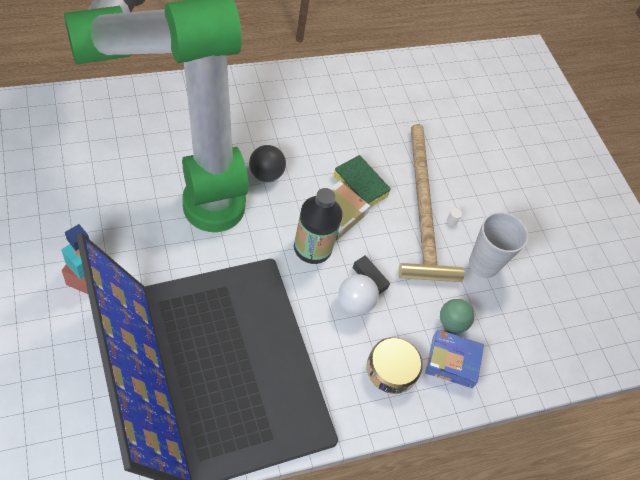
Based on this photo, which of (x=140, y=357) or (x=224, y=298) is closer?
(x=140, y=357)

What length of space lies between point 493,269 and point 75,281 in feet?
2.267

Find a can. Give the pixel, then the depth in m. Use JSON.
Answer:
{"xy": [394, 365], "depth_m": 1.146}

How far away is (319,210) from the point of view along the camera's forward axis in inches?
45.71

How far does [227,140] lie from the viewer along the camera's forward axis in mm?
1152

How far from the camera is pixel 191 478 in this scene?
103.6cm

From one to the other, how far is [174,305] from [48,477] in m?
0.308

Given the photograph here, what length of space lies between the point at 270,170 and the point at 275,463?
502 millimetres

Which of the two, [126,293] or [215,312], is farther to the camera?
[215,312]

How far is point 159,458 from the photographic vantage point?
0.948 meters

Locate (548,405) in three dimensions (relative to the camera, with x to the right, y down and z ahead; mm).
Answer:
(368, 267, 1185)

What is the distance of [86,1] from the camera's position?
8.700 ft

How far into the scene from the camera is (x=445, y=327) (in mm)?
1210

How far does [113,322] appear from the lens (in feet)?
3.231

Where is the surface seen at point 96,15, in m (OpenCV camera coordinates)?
(-0.359, -0.360, 1.180)

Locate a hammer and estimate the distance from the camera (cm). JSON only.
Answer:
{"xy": [426, 222], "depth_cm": 131.3}

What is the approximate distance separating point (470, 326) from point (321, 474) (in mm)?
846

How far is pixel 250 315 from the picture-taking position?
1.183 m

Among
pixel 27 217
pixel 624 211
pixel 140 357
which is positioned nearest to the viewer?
pixel 140 357
